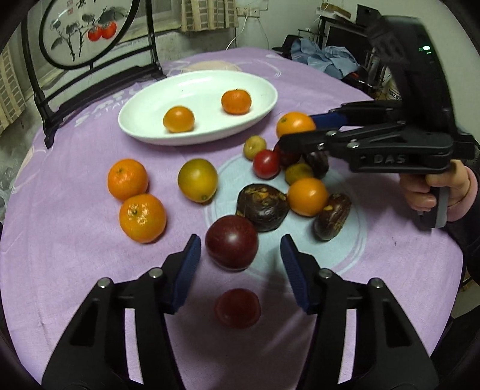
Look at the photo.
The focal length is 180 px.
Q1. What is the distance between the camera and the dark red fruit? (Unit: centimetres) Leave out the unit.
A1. 11.6

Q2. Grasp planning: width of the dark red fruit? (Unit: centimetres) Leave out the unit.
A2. 3.7

